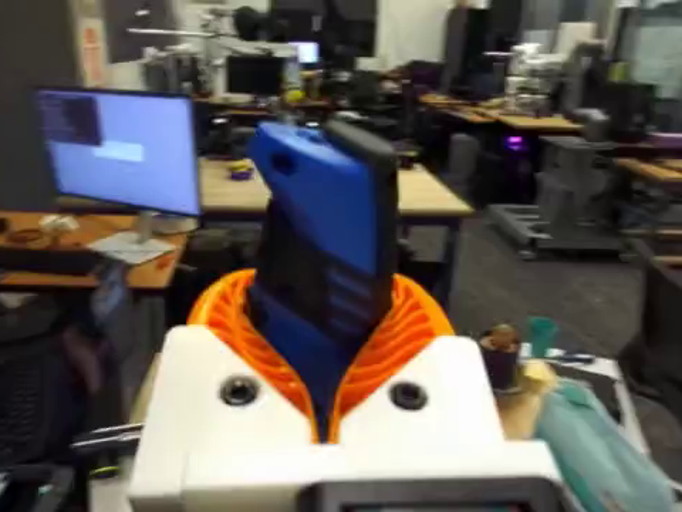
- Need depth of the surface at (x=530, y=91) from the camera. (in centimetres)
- 518 cm
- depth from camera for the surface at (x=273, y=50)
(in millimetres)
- 5470 mm
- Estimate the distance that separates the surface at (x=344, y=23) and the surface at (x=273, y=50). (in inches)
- 35 in
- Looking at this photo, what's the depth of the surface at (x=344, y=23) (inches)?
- 226 in
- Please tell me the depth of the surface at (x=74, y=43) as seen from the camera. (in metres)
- 2.62 m
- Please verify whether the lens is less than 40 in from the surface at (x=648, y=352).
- nope
